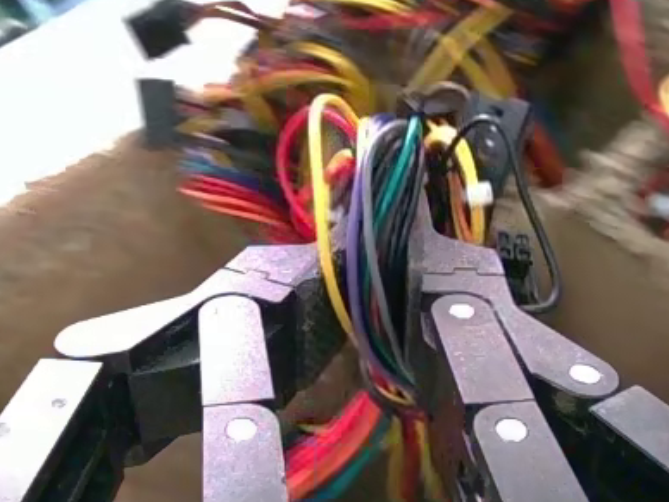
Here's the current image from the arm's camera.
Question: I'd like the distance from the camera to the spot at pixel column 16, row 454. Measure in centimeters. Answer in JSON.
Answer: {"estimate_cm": 8.9}

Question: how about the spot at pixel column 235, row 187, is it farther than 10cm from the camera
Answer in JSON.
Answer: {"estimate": true}

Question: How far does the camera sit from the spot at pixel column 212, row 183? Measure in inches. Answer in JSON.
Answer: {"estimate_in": 8.6}

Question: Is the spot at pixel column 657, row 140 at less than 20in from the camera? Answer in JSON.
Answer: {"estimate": true}

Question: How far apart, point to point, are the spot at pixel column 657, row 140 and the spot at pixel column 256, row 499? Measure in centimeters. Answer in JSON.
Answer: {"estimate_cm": 17.0}

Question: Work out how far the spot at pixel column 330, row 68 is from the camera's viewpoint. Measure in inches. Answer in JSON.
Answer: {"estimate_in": 8.6}

